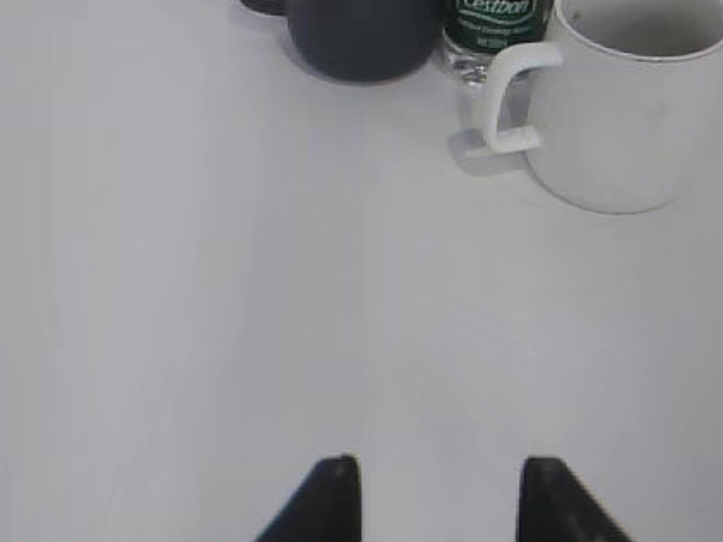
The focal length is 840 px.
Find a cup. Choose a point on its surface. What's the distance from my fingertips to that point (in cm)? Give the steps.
Where the fingertips would meet: at (434, 512), depth ~ 12.0 cm
Cup: at (629, 59), depth ~ 35.9 cm
Ahead = object depth - fingertip depth = 35.9 - 12.0 = 23.9 cm
Right of the fingertips ~ 8.7 cm
Down from the fingertips ~ -13.0 cm
Straight-line distance = sqrt(ahead**2 + right**2 + down**2) = sqrt(23.9**2 + 8.7**2 + (-13.0)**2) = 28.6 cm
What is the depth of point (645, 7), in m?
0.418
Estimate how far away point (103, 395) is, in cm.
33.9
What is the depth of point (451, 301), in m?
0.376
